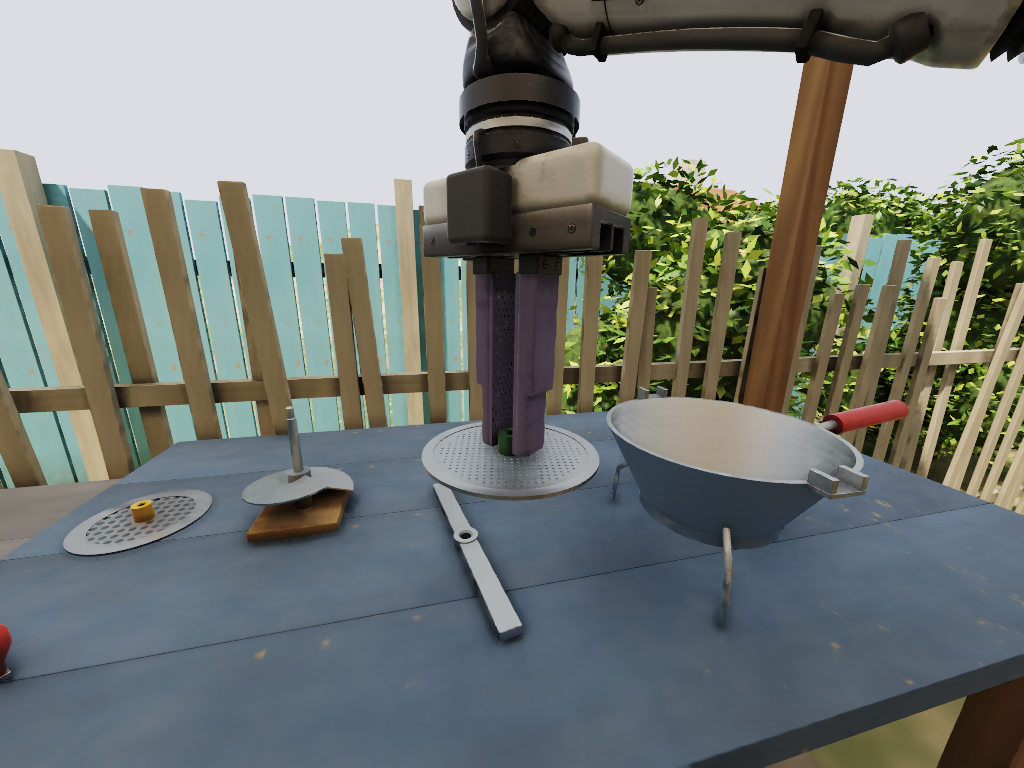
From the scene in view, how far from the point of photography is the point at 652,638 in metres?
0.298

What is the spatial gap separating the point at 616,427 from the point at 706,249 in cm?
126.1

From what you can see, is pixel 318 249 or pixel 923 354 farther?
pixel 318 249

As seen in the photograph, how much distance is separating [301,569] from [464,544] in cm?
15.9

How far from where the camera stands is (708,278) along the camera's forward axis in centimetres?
133.8

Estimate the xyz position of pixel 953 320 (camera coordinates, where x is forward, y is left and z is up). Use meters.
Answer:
(1.872, -2.217, 0.319)

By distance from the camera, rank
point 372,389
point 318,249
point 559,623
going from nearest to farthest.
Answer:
point 559,623, point 372,389, point 318,249

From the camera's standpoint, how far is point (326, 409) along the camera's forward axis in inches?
88.12

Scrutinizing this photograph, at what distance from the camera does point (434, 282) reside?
2.324 ft

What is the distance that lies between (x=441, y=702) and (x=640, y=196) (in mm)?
2069

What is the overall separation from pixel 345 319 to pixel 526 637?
0.608 metres

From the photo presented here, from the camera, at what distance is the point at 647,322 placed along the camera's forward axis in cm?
84.1

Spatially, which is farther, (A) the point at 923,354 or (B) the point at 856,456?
(A) the point at 923,354

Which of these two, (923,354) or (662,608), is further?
(923,354)

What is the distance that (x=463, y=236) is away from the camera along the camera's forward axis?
20.2cm

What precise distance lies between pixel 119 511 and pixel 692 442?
2.311 ft

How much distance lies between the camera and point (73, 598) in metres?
0.329

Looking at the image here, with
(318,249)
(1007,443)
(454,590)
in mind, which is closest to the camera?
(454,590)

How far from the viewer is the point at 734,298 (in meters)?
1.344

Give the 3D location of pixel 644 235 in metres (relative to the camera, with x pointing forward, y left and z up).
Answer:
(1.848, -0.657, 0.736)

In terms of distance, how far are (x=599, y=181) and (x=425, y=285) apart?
0.576 m

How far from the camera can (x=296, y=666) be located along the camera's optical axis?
0.896 ft

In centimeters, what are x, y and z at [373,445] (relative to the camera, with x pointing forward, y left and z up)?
(64.7, 24.1, -10.7)
